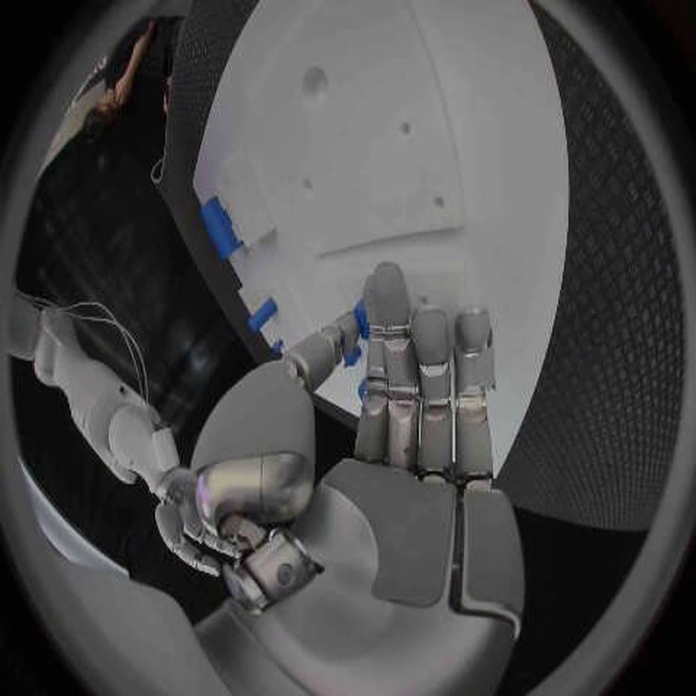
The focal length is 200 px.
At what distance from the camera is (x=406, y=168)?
0.245 ft

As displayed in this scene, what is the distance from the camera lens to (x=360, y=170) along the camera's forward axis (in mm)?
87

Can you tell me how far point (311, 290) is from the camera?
0.185 meters

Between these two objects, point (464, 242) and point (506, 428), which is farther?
point (506, 428)

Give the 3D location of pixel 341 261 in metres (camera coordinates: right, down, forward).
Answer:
(-0.007, -0.052, 0.142)

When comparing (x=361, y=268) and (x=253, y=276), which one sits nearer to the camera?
(x=361, y=268)

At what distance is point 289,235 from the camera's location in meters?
0.158

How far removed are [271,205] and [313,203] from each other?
0.058 meters

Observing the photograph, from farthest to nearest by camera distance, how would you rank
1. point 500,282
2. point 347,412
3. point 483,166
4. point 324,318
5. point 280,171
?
point 347,412 > point 324,318 > point 280,171 > point 500,282 > point 483,166

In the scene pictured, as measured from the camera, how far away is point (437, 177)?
7.0 cm

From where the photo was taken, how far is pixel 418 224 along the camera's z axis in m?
0.087

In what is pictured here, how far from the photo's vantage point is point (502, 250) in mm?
75

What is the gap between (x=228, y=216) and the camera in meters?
0.178

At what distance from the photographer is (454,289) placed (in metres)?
0.097

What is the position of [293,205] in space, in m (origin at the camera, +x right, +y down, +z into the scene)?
(-0.044, -0.088, 0.132)

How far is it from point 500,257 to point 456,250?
2.4 cm

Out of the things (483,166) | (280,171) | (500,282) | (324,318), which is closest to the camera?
(483,166)

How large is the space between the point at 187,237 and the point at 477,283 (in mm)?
601

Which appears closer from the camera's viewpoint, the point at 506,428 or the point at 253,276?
the point at 506,428

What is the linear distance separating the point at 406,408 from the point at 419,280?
58 mm

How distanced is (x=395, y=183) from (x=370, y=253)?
45 millimetres

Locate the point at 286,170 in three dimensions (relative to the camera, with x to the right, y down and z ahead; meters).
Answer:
(-0.045, -0.099, 0.111)
